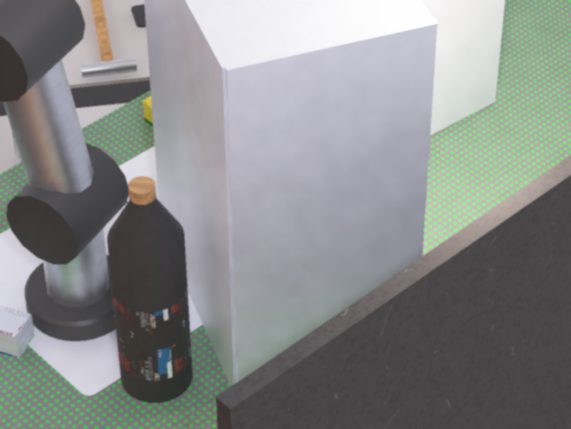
Query: Give me the depth of the bottle at pixel (150,297).
(A) 203 centimeters
(B) 105 centimeters
Result: A
Query: I want to know how far pixel (98,321) is from the camera.
(A) 881 centimeters
(B) 441 centimeters
(C) 221 centimeters
Result: C
Query: Determine whether pixel (207,171) is positioned at a distance of less than 500 centimeters from the camera.
(A) Yes
(B) No
Result: A
